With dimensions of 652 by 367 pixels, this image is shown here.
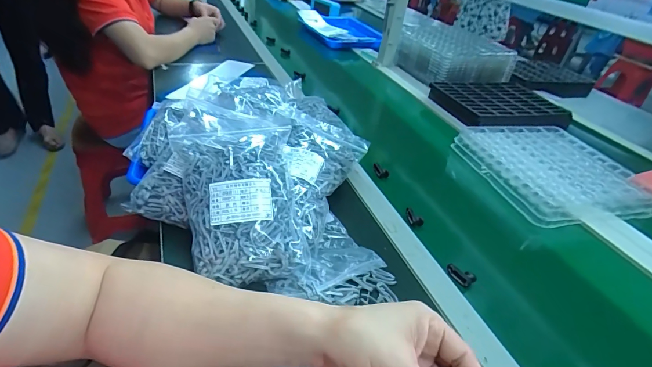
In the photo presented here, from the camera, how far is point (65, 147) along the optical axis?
1.747 meters

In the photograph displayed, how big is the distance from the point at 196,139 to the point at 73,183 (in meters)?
1.783

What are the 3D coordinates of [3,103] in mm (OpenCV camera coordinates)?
(-1538, -379, 1655)

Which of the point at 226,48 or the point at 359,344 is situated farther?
the point at 226,48

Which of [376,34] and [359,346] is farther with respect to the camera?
[376,34]

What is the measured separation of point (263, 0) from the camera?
2007 millimetres

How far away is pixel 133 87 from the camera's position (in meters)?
1.105

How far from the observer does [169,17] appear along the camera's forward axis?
4.094 ft

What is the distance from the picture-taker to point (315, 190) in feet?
1.597

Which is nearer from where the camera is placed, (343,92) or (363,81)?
(363,81)

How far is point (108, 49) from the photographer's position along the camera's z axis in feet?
3.072

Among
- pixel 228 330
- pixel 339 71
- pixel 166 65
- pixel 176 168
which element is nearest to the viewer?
pixel 228 330

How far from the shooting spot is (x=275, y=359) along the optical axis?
29.2 cm

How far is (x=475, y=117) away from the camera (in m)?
0.809

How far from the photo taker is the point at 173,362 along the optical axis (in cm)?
29.8

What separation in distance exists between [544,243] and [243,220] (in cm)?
49.6

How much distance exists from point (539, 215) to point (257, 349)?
0.490 metres

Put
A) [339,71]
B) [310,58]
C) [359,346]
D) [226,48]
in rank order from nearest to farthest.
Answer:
1. [359,346]
2. [226,48]
3. [339,71]
4. [310,58]

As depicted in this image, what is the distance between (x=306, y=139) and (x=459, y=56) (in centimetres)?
65.9

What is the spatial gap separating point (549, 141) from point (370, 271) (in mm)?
527

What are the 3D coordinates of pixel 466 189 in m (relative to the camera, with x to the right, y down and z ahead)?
(0.298, 0.013, 0.776)

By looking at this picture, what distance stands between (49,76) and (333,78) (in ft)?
4.407

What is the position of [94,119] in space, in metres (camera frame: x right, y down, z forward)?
(-0.700, -0.191, 1.056)
